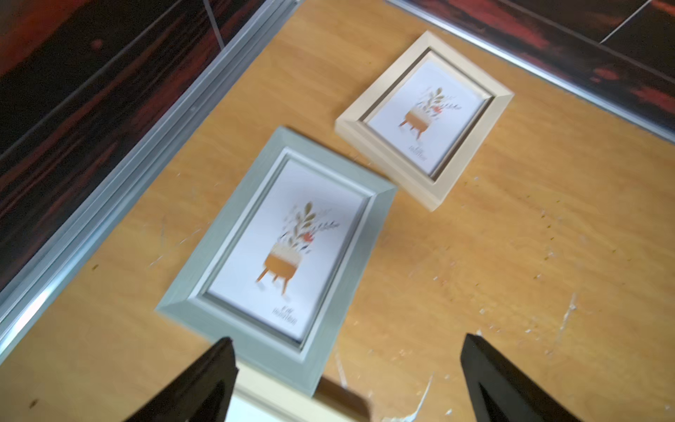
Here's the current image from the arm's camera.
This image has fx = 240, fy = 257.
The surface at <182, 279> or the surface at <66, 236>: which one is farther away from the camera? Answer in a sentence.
Of the surface at <182, 279> and the surface at <66, 236>, the one sitting further away is the surface at <66, 236>.
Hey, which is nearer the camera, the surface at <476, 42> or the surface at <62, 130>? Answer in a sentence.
The surface at <476, 42> and the surface at <62, 130> differ in depth, and the closer of them is the surface at <62, 130>.
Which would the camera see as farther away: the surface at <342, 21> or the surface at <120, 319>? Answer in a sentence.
Between the surface at <342, 21> and the surface at <120, 319>, the object deeper in the scene is the surface at <342, 21>.
